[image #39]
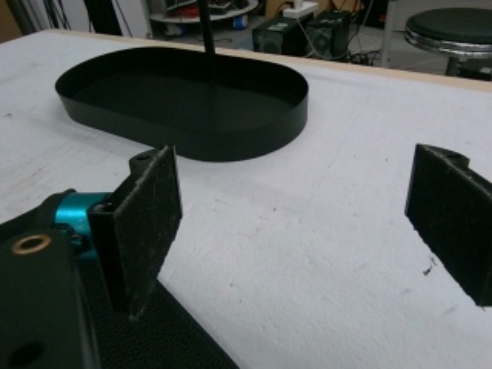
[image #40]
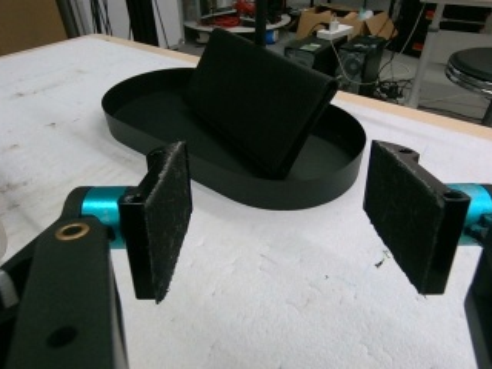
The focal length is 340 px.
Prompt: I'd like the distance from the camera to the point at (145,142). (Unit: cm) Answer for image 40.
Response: 31.6 cm.

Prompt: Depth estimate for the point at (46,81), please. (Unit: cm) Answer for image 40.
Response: 49.6 cm.

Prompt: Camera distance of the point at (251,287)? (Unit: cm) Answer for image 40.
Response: 21.1 cm.

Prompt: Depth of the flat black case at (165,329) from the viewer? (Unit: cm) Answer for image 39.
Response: 16.6 cm.

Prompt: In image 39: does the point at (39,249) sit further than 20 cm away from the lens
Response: No.

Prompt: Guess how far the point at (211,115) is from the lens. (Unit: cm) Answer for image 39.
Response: 35.3 cm.

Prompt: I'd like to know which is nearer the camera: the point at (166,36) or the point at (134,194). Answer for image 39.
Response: The point at (134,194).

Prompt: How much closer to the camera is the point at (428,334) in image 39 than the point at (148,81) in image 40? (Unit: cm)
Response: 26.8 cm.

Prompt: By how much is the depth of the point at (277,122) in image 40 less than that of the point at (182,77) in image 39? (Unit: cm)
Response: 15.1 cm.

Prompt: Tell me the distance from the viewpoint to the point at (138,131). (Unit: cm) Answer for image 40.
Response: 31.3 cm.

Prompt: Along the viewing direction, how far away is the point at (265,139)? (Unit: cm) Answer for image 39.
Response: 27.9 cm.

